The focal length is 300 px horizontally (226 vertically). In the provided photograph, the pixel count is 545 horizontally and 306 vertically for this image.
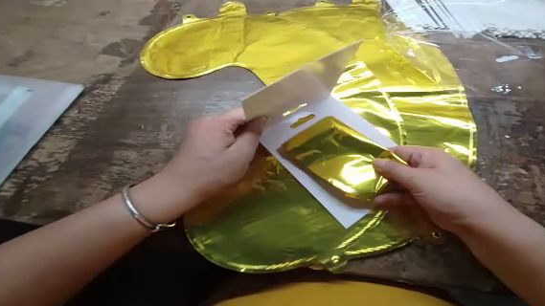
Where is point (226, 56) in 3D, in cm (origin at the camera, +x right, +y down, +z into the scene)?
(-6.6, -17.3, 40.2)

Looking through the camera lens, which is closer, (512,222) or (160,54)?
(512,222)

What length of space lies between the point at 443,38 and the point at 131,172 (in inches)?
18.01

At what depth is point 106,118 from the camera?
390 millimetres

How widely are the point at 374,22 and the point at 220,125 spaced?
0.315 meters

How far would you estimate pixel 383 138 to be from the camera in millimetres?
329

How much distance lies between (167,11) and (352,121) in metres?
0.372

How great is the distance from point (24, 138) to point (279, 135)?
284mm

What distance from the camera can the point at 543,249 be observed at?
0.688ft

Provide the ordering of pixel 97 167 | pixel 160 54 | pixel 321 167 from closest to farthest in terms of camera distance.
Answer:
pixel 321 167 → pixel 97 167 → pixel 160 54

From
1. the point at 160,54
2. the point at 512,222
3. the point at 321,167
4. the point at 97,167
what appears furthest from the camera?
the point at 160,54

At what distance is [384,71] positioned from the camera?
40.5cm

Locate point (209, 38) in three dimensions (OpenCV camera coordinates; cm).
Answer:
(-9.5, -21.8, 41.8)

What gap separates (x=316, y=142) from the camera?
12.75 inches

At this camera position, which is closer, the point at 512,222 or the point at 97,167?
the point at 512,222

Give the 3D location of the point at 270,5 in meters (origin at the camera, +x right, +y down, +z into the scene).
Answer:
(-0.007, -0.307, 0.431)

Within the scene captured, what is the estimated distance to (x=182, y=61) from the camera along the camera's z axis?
406 mm

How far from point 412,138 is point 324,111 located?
10.8 centimetres

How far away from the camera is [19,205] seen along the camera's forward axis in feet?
1.197

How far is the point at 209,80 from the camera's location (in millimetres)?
393

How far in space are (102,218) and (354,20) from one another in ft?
1.369

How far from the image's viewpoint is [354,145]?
0.317 m

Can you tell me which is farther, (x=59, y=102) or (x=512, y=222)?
(x=59, y=102)
